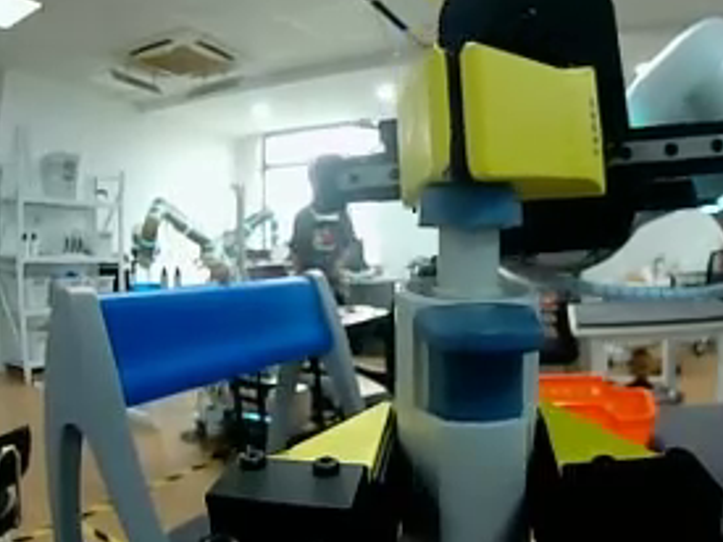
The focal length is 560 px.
(1) From the camera's viewpoint, is pixel (124, 143) closer in than pixel (264, 188)?
Solution: yes
(2) How much farther off is pixel (256, 151) than pixel (143, 53)? Round it. Answer in a sentence.
Solution: I'd say 2.2 m.
(3) Does pixel (679, 30) sit beyond the 2 m mark from the camera?
Solution: yes
